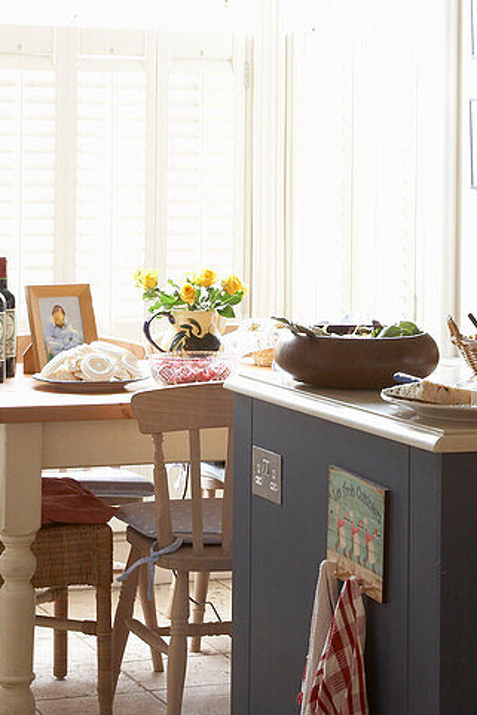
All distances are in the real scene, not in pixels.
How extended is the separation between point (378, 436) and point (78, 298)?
2.21 meters

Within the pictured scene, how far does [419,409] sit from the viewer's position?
8.37ft

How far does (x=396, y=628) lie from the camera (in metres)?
2.58

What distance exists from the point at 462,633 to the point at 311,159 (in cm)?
305

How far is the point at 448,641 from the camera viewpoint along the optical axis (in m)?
2.46

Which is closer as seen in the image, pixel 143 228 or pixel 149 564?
pixel 149 564

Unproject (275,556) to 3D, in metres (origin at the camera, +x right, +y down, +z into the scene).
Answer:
(0.07, 0.36, 3.03)

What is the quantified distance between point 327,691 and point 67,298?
2.23m

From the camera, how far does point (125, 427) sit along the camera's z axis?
4.01 meters

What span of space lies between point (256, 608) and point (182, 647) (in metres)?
0.85

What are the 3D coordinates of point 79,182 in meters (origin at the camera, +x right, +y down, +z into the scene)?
(-0.51, -0.56, 5.22)

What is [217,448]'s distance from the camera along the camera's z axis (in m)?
4.11

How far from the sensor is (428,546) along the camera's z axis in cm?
248

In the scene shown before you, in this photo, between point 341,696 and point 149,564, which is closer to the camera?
point 341,696

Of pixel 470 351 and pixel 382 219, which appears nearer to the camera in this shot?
pixel 470 351

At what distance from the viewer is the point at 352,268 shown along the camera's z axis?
5.26 metres

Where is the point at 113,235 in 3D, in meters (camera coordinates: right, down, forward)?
(-0.40, -0.39, 5.26)

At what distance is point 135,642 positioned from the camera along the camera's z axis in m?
4.85

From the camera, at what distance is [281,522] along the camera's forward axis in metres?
3.00

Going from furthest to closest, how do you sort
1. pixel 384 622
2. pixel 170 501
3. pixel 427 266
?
1. pixel 427 266
2. pixel 170 501
3. pixel 384 622

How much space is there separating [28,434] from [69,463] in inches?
5.5

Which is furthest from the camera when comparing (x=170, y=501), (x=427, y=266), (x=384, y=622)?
(x=427, y=266)

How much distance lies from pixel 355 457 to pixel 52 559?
1.55m
